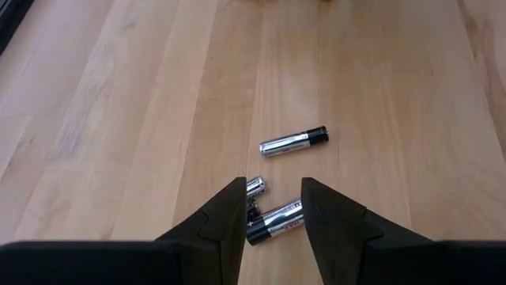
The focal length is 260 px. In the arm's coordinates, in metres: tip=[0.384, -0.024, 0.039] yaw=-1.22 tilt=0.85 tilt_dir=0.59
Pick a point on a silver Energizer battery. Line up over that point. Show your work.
Silver Energizer battery: at (278, 221)
Where the gripper would land: (291, 209)
Offset right in the picture ≈ -0.007 m
Offset up in the picture ≈ -0.006 m
Picture right, in the arm's axes = (cos(yaw), sin(yaw)) = (cos(-1.22), sin(-1.22)) = (0.344, -0.939)
Picture up, in the arm's axes = (-sin(yaw), cos(yaw)) = (0.939, 0.344)
Move = offset right × picture right + offset up × picture up = -0.007 × (0.344, -0.939) + (-0.006) × (0.939, 0.344) = (-0.008, 0.005) m
Goal = tip + move = (0.384, -0.024) + (-0.008, 0.005) = (0.376, -0.019) m
Length of the move = √((-0.008)² + 0.005²) = 0.009 m
Lined up already (within 0.02 m)? 0.009 < 0.02, so yes
